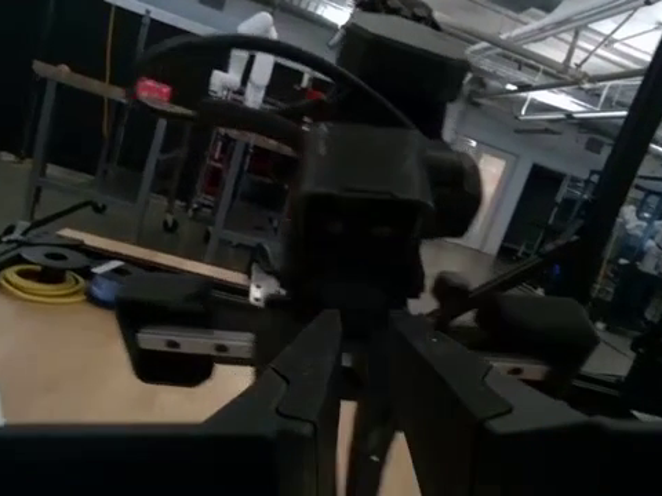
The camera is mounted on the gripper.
The camera sees point (146, 234) at a depth of 309.4 cm.
From the camera's viewpoint, the closer of point (162, 404) and point (131, 250) is point (162, 404).
In this image, the depth of point (341, 197) is roughly 15.1 cm.
distance from point (162, 404) to point (522, 360) is roughly 29.6 cm
Point (454, 22) appears at a camera distance of 427.0 cm.
